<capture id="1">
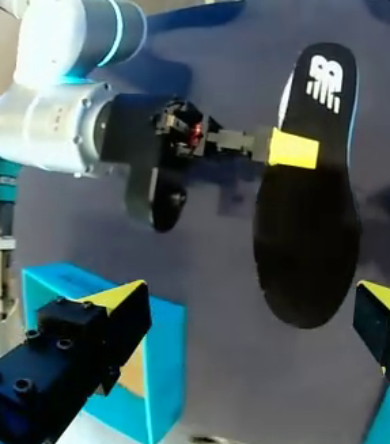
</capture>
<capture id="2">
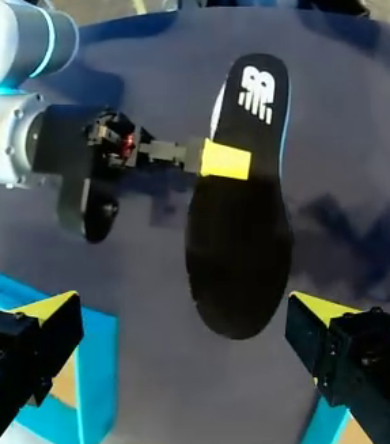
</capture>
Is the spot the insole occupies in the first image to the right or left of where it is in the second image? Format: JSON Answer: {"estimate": "right"}
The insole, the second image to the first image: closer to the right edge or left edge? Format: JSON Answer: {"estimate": "right edge"}
